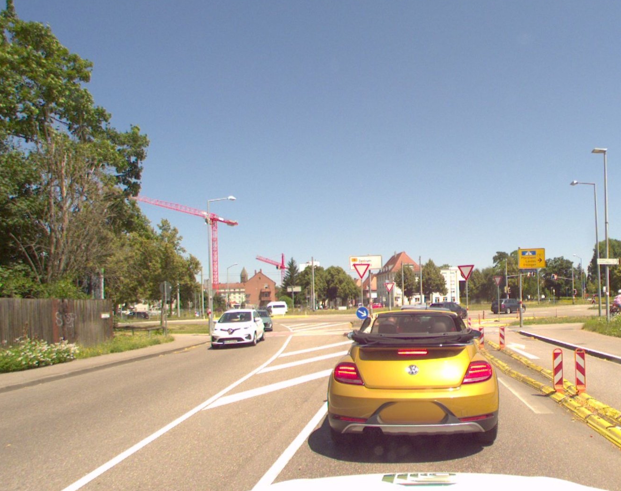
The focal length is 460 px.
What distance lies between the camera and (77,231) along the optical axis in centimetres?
2029

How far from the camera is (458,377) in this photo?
13.6ft

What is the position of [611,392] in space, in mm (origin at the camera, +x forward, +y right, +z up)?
(6325, 4873, -2321)

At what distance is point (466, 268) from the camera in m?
20.5

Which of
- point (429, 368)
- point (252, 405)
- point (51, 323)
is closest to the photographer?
point (429, 368)

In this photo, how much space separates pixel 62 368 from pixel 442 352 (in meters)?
13.1

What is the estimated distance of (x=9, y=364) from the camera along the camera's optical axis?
1402 centimetres

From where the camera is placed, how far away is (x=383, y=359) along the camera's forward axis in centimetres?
447

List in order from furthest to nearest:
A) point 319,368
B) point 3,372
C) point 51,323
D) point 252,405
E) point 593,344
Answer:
1. point 51,323
2. point 3,372
3. point 593,344
4. point 319,368
5. point 252,405

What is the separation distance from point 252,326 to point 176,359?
4071mm

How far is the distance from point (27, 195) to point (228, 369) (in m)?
16.7

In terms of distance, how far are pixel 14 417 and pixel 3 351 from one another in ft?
21.7

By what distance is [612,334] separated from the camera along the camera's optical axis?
47.4ft

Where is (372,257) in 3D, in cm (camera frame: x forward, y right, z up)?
(2564, 365, -67)

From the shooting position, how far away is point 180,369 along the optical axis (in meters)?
13.2

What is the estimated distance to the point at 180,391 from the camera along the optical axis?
9249mm

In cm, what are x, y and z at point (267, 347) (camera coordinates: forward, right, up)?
(1862, -153, -403)

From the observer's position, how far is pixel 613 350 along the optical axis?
10641mm

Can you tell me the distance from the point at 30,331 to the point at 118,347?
11.2 ft

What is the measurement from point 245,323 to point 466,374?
1664cm

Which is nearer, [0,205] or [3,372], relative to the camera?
[3,372]

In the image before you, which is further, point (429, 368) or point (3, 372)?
point (3, 372)

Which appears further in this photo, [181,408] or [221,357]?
[221,357]
